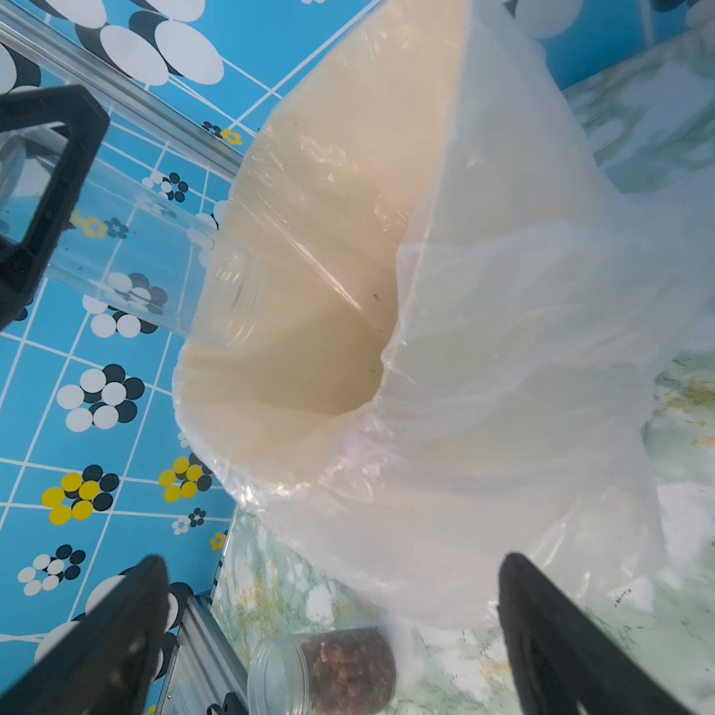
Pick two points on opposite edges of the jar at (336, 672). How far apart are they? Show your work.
Actual span ≈ 13.2 cm
Opposite edges: (249, 677), (395, 669)
Span in the image = √((395 − 249)² + (677 − 669)²) = 146 px
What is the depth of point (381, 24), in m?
0.190
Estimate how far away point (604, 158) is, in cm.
35.9
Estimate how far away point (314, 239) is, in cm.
30.2
